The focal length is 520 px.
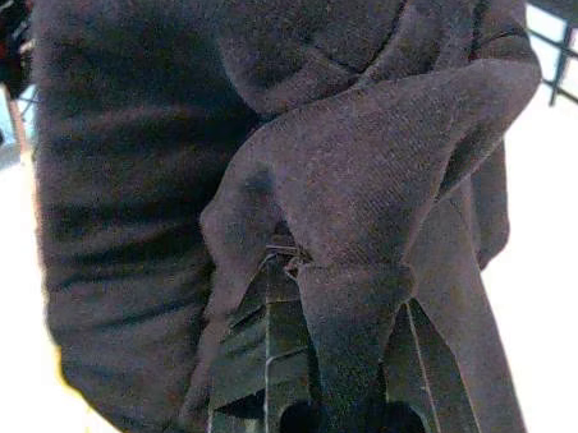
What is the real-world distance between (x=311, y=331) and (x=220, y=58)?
0.156 ft

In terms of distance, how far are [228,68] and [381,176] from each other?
34mm

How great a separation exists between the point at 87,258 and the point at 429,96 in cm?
9.5

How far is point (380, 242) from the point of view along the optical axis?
70 mm

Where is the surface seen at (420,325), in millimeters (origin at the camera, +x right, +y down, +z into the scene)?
(18, 15, 75)

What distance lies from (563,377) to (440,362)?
0.840 meters

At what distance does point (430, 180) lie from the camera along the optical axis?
70mm

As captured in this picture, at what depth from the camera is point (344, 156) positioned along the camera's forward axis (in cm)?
7.2

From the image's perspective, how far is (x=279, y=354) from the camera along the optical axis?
7.0 cm

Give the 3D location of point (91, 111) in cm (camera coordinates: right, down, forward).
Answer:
(-3.8, -2.0, 9.7)

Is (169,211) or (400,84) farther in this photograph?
(169,211)

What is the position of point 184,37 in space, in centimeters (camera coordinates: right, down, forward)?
(-1.7, -3.0, 8.3)

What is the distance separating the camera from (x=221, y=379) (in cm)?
7.5

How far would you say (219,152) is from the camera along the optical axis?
109 mm

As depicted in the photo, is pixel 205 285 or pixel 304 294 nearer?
pixel 304 294

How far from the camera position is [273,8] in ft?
0.258

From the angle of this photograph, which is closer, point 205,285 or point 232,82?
point 232,82

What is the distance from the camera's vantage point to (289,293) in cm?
7.7

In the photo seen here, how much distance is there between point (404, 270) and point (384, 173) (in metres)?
0.013

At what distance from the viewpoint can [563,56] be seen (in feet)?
3.421
